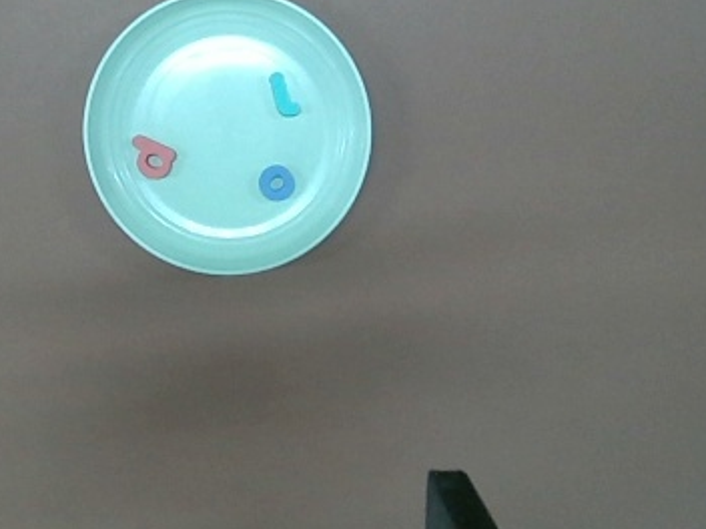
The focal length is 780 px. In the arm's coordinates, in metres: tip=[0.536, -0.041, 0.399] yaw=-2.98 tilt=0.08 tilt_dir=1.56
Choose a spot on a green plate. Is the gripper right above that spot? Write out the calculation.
Green plate: at (227, 125)
Going straight down, the gripper lands at: (242, 188)
Offset right in the image ≈ -0.010 m
Offset up in the image ≈ 0.046 m
Image right, in the arm's axes = (cos(yaw), sin(yaw)) = (cos(-2.98), sin(-2.98)) = (-0.987, -0.161)
Image up, in the arm's axes = (-sin(yaw), cos(yaw)) = (0.161, -0.987)
Move = offset right × image right + offset up × image up = -0.010 × (-0.987, -0.161) + 0.046 × (0.161, -0.987) = (0.017, -0.044) m
New position = tip + move = (0.536, -0.041) + (0.017, -0.044) = (0.553, -0.085) m
Distance to move = √(0.017² + (-0.044)²) = 0.047 m
Lined up (within 0.02 m)? 0.047 ≥ 0.02, so no
